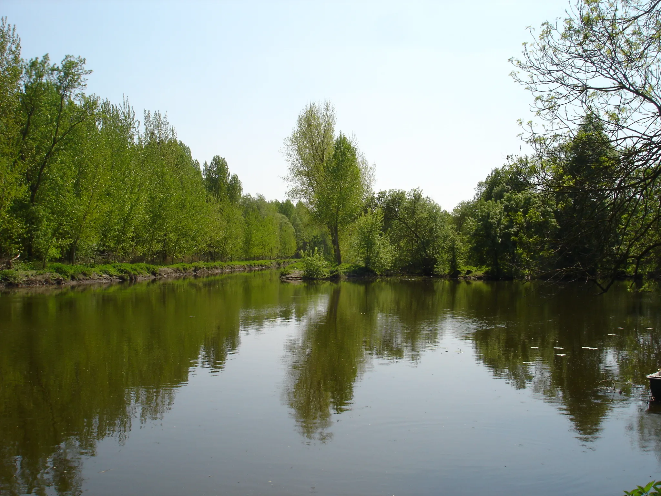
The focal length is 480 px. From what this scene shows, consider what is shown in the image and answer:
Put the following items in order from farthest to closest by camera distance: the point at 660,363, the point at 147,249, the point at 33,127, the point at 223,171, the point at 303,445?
the point at 223,171, the point at 147,249, the point at 33,127, the point at 660,363, the point at 303,445

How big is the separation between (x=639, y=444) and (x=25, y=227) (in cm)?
3299

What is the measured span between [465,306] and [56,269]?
26415 millimetres

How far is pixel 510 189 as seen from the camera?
48.1 m

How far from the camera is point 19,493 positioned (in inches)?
197

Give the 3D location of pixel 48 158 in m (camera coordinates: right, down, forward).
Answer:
(-19.66, -6.24, 33.12)

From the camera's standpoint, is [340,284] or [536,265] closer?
[536,265]

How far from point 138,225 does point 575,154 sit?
40831 millimetres

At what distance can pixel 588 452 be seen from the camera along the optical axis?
634 centimetres

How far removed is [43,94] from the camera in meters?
32.8

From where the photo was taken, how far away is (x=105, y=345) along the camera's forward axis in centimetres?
1226

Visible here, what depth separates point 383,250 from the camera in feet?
148

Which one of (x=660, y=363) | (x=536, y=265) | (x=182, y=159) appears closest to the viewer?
(x=536, y=265)

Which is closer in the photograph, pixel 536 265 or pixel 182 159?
pixel 536 265

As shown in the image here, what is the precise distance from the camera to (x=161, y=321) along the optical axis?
16625 millimetres

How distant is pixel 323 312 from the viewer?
20.0 meters

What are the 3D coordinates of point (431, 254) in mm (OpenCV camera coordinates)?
(10208, 702, 48125)

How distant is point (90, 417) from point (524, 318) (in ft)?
51.6

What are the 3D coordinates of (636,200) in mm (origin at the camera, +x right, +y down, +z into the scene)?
(4280, -661, 6648)

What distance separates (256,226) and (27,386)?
64026 millimetres

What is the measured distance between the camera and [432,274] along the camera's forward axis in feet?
159

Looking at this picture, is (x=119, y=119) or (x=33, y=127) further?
(x=119, y=119)

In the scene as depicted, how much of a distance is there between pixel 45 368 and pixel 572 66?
11.2m
